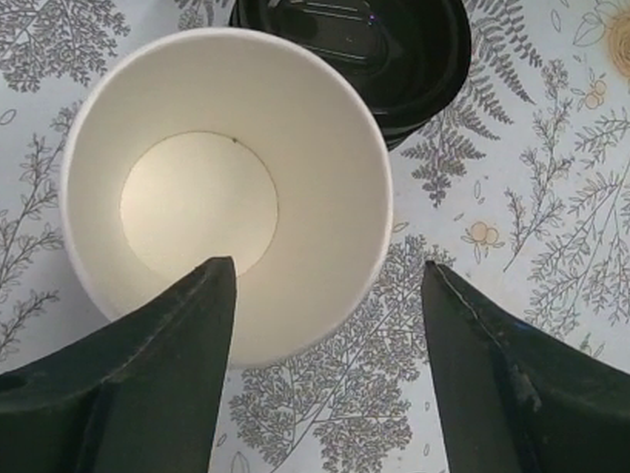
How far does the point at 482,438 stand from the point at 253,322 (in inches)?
4.14

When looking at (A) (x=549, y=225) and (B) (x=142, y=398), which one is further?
(A) (x=549, y=225)

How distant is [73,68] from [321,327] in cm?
16.5

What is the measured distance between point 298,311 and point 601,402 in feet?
0.405

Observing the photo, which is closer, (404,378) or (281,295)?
(281,295)

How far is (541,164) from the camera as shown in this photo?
322 mm

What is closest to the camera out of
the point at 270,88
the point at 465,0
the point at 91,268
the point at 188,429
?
the point at 188,429

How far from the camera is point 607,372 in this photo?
0.081m

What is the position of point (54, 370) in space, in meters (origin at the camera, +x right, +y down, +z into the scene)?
(-0.034, 0.018, 0.082)

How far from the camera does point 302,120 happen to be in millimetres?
188

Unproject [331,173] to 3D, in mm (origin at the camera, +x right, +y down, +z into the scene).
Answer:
(5, -20, 190)

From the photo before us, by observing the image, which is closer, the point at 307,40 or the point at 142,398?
the point at 142,398

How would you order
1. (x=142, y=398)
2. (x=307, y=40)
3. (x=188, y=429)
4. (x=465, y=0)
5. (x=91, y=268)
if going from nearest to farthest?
(x=142, y=398)
(x=188, y=429)
(x=91, y=268)
(x=307, y=40)
(x=465, y=0)

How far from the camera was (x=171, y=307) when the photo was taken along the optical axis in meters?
0.109

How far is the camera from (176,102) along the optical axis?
192mm

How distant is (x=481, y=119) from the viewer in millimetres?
312

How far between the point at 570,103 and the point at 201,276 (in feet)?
0.894

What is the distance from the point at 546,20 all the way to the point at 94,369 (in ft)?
1.048

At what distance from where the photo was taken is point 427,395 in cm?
30.2

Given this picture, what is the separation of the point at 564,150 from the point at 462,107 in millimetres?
67

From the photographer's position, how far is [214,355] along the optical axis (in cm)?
12.9

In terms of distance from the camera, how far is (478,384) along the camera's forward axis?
0.093 meters

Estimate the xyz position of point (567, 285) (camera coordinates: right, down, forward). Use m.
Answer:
(0.138, 0.027, 0.327)
